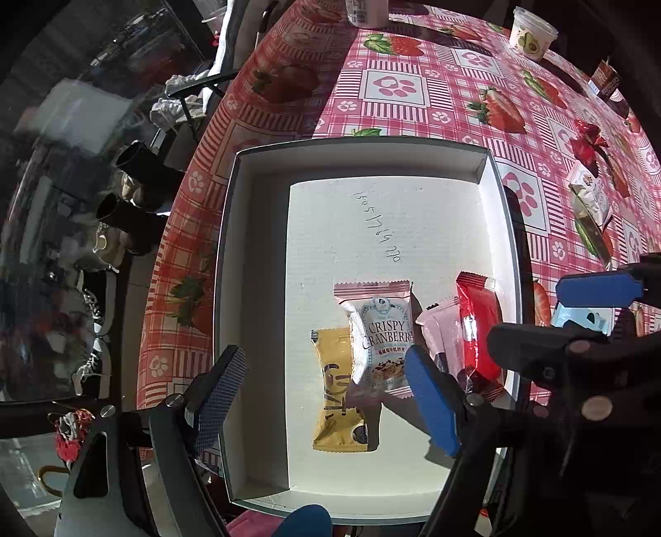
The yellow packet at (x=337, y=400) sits 16.0 centimeters from the camera.
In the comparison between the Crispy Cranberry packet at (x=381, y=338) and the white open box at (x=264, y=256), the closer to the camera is the Crispy Cranberry packet.
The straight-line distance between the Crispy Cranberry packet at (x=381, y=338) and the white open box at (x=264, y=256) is 11.2 centimeters.
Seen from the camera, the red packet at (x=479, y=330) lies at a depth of 14.2 centimeters.
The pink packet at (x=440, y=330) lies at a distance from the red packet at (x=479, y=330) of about 2.8 centimeters.
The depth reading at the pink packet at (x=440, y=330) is 15.7 centimeters.
